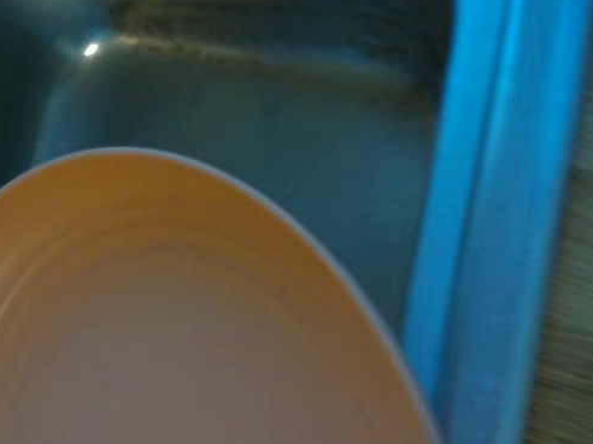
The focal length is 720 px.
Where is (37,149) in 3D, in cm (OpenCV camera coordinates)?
(-19.6, -5.5, 54.6)

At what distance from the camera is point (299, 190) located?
0.468m

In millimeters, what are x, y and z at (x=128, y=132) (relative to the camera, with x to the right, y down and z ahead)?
(-122, -65, 525)

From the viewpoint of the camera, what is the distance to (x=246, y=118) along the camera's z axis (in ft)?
1.610

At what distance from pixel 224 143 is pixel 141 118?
0.072m

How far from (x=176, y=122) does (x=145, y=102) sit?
0.103ft

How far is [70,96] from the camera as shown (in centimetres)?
54.8

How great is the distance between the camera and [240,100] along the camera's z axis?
19.47 inches

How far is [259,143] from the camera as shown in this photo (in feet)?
1.588

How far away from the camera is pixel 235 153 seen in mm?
490

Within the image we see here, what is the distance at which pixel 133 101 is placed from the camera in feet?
1.730

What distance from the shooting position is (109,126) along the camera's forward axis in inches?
20.94

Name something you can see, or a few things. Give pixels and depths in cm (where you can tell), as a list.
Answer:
- basin wall (264,81): 48.9 cm
- plate (154,371)
